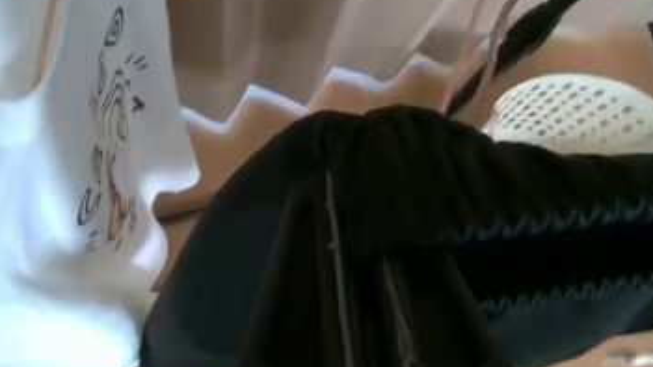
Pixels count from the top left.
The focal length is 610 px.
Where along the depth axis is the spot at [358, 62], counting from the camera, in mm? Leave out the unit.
1349

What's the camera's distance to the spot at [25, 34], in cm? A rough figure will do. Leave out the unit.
29

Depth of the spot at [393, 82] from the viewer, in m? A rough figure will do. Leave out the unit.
1.44

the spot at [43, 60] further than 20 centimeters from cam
Yes

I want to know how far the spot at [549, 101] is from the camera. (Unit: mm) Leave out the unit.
1270

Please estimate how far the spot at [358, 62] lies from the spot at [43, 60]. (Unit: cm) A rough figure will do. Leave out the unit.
108

